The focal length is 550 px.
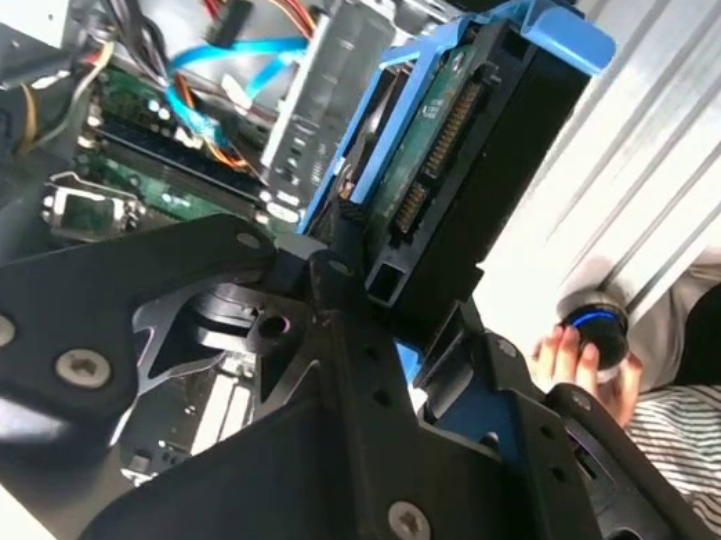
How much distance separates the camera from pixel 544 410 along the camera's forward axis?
9.9 centimetres

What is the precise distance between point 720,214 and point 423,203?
475mm

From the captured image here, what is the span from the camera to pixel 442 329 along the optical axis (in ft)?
0.423

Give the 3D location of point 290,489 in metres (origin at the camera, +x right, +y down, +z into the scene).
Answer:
(-0.009, 0.028, 0.069)

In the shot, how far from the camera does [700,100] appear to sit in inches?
17.36

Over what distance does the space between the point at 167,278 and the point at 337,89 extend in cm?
22.7

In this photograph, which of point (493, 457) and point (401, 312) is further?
point (401, 312)

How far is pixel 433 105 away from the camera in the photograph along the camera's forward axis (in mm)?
145

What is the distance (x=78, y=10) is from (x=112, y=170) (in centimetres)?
14.9

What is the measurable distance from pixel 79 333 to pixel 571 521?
0.236ft

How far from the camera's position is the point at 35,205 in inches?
16.75

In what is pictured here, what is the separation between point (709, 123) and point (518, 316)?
23.1 cm

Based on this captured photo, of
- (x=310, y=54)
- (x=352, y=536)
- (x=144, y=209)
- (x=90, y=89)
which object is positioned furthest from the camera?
(x=144, y=209)

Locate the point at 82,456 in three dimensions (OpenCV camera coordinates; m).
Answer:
(-0.034, 0.023, 0.066)

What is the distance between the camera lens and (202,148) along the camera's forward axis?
1.409ft

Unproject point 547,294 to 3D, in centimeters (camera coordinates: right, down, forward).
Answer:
(18.2, 2.4, 53.3)

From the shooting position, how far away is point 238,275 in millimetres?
105

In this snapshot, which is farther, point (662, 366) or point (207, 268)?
point (662, 366)

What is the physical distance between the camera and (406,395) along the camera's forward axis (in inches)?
3.32

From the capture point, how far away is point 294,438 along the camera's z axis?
7.6 cm

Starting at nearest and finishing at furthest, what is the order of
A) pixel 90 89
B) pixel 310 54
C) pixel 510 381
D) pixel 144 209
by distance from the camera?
pixel 510 381 < pixel 310 54 < pixel 90 89 < pixel 144 209

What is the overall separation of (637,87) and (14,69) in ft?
1.427

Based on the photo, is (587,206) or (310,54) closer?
(310,54)
